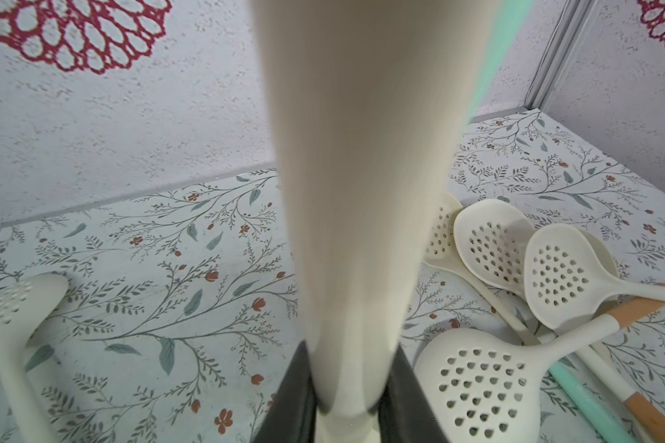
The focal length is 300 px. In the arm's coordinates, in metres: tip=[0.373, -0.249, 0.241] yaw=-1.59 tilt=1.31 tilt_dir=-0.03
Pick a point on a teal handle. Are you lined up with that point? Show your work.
Teal handle: pixel (604, 420)
Spot straight below the gripper: (355, 354)
Offset right in the image: about 0.231 m
Offset up in the image: about 0.029 m (measured in the arm's xy plane; from this camera angle, the point appears below the landing spot)
Image right, in the arm's axes = (cos(yaw), sin(yaw)) = (cos(-1.59), sin(-1.59)) = (-0.019, -1.000)
Image up, in the arm's axes = (-sin(yaw), cos(yaw)) = (1.000, -0.019)
Move = offset right * image right + offset up * image up = 0.231 * (-0.019, -1.000) + 0.029 * (1.000, -0.019) = (0.025, -0.232) m
New position = tip + move = (0.373, -0.249) + (0.025, -0.232) = (0.398, -0.481) m
Length of the move = sqrt(0.025^2 + (-0.232)^2) = 0.233 m
Lined up (within 0.02 m)? 0.233 >= 0.02, so no
